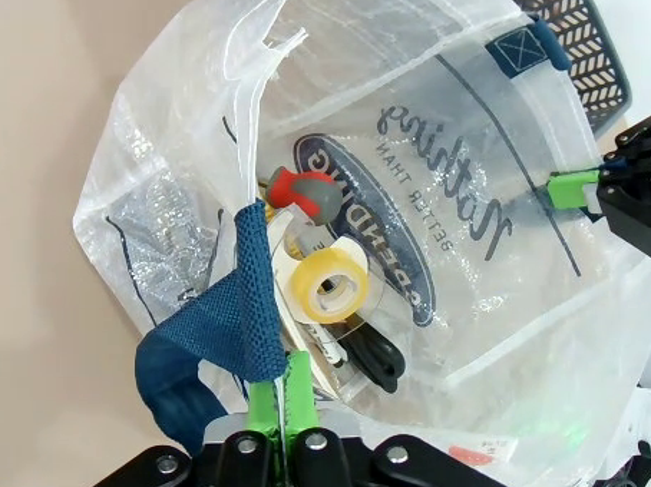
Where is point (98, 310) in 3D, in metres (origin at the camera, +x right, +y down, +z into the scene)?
(-0.164, 0.047, 0.346)

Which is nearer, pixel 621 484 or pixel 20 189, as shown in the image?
pixel 20 189

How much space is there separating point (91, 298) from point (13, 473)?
0.14 m

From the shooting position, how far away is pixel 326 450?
0.343 feet

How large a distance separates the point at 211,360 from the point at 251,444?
0.04m

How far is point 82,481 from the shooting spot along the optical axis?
1.056ft

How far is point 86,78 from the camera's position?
35.7cm

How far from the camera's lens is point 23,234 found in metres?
0.33

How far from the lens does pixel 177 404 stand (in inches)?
6.05

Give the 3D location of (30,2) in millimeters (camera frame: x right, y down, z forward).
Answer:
(-234, -196, 338)

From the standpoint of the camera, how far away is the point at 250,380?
0.432 ft

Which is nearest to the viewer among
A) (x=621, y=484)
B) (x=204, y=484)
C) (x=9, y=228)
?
(x=204, y=484)

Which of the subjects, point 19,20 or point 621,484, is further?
point 621,484

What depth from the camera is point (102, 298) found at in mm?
349

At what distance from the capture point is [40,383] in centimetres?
31.9

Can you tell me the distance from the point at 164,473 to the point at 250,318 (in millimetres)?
48

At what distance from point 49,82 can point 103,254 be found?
0.14 meters

